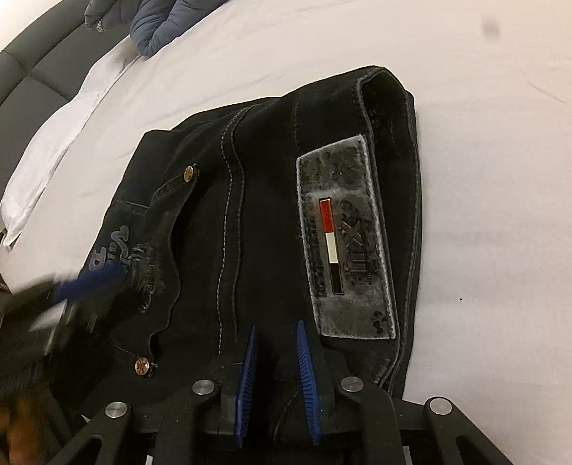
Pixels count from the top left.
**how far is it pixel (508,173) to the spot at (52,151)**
Approximately 125.1 centimeters

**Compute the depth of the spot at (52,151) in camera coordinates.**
Approximately 81.0 centimeters

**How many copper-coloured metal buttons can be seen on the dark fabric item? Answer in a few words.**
Two buttons

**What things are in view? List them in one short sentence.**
A black denim-like item with a grey patch lies on a pale sheet, with a dark blue-grey fabric item, a dark padded surface behind, and black gripper parts with blue tips in front.

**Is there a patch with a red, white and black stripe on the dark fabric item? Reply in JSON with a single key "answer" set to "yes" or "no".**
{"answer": "yes"}

